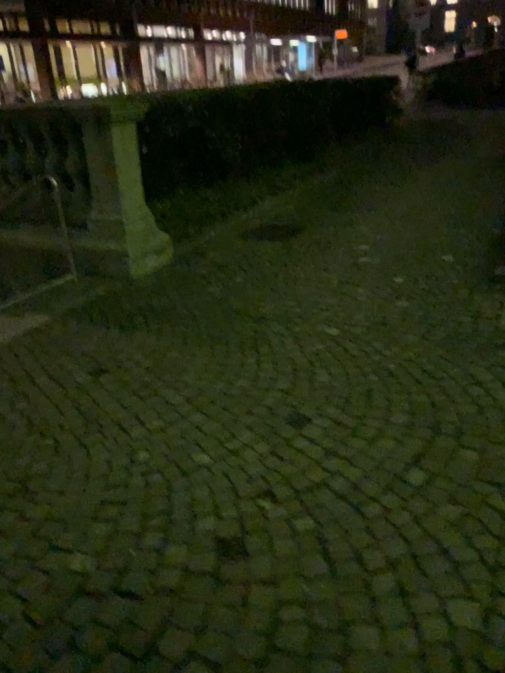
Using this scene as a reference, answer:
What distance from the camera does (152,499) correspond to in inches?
90.0

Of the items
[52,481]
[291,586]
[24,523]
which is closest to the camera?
[291,586]

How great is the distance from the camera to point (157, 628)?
1.77 meters

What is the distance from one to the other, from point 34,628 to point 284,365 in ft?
6.38

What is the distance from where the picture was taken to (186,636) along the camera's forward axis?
5.74 ft

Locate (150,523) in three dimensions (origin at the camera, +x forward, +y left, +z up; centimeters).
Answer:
(215, 39, -75)

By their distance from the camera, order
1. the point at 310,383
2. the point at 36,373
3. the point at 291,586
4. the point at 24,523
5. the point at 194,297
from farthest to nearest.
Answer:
the point at 194,297
the point at 36,373
the point at 310,383
the point at 24,523
the point at 291,586

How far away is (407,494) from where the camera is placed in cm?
222

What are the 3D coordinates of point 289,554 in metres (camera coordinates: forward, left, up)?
(1.98, -0.13, -0.80)

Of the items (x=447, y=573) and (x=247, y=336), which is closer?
(x=447, y=573)

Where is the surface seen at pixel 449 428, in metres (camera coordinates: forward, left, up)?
(2.65, -0.95, -0.47)

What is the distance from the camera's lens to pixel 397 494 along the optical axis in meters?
2.23

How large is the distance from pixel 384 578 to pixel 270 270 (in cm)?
310

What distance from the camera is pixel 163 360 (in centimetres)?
350

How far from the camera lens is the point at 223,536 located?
207 centimetres

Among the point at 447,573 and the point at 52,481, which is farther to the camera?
the point at 52,481

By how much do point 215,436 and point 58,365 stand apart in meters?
1.39

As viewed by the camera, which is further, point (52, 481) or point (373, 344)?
point (373, 344)

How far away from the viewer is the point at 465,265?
4613 mm

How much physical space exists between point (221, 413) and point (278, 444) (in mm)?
410

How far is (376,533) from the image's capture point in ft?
6.68

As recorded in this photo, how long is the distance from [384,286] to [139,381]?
2078 millimetres

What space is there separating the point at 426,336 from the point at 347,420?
116cm
